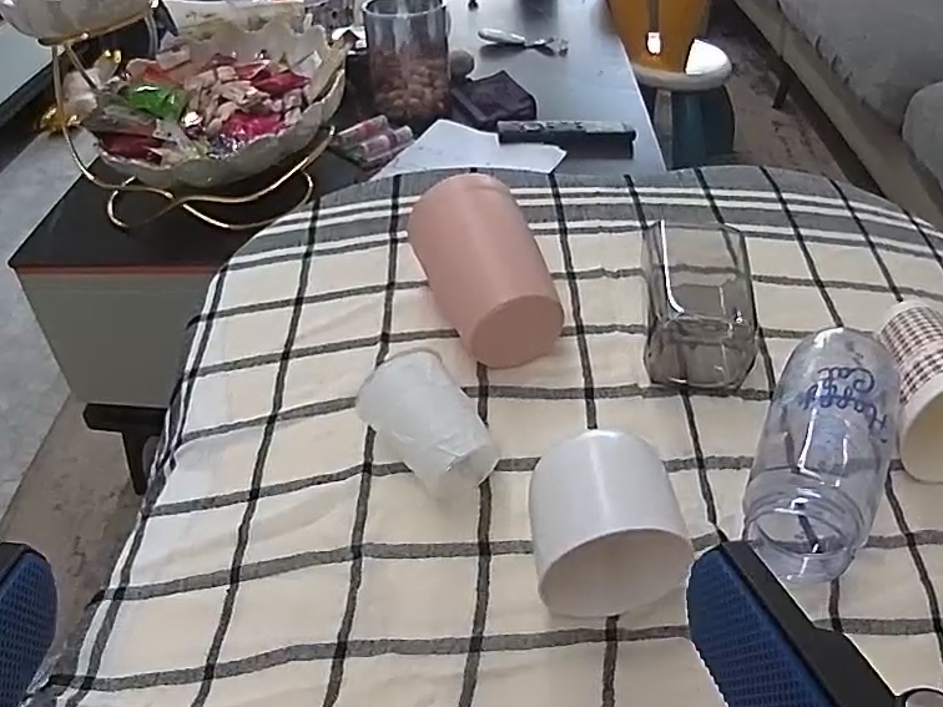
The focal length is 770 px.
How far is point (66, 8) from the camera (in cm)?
60.6
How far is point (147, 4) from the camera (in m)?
0.670
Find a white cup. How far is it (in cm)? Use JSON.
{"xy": [606, 528], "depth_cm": 28.0}
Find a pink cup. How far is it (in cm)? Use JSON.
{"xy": [488, 274], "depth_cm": 41.9}
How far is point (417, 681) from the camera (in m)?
0.303
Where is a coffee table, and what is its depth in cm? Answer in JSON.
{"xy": [157, 235], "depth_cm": 76.2}
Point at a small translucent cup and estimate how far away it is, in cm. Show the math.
Pixel: (428, 418)
Opposite edges: (380, 362), (478, 490)
Size in the image = sqrt((478 - 380)**2 + (490 - 362)**2) = 161 px
Physical size ~ 8.0 cm
Distance from the camera = focal length * physical size / size in the image = 770 * 8.0 / 161 = 38.3 cm
